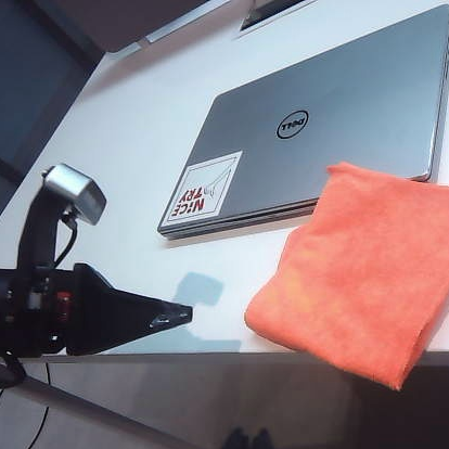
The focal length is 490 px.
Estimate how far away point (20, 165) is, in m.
3.020
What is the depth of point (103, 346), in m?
0.339
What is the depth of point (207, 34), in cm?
90.8
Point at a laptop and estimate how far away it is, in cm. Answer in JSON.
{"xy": [362, 103], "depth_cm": 48.3}
